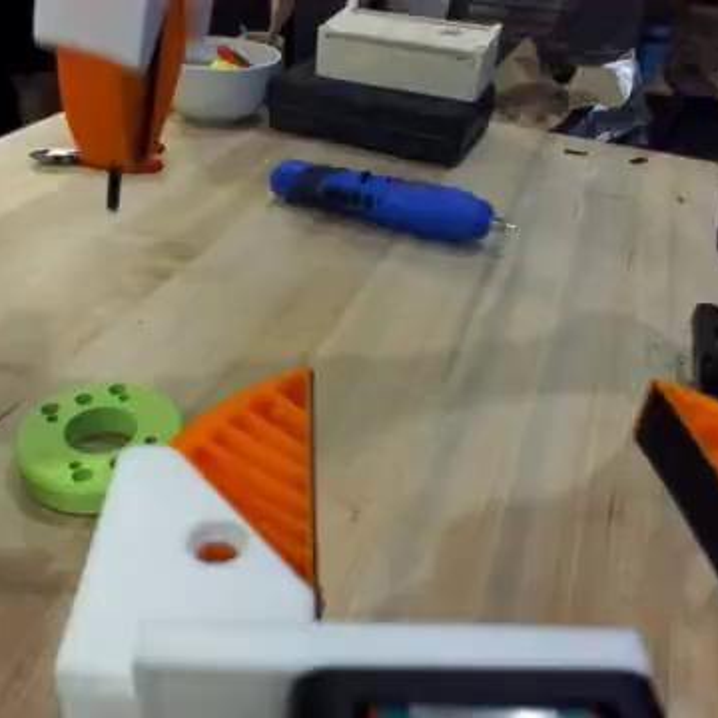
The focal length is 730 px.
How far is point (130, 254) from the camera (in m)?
0.588
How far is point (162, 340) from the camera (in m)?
0.493
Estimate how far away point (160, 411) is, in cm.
40.1
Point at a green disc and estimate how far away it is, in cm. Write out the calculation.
Location: (98, 419)
Edges: (32, 495), (139, 385)
Size in pixels = sqrt((139 - 32)^2 + (495 - 385)^2) = 153 px
Actual size: about 8.6 cm
Distance from the camera = focal length * actual size / size in pixels = 730 * 8.6 / 153 = 41.0 cm
